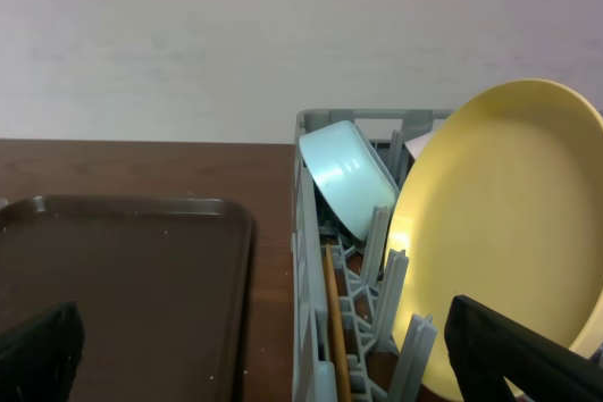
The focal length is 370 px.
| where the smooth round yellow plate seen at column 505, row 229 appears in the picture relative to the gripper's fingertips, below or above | above |
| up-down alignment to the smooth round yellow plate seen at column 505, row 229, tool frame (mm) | down 41 |
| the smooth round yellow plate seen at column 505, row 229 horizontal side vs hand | right |
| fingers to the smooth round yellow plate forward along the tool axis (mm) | 124 |
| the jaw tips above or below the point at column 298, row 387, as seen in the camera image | above |
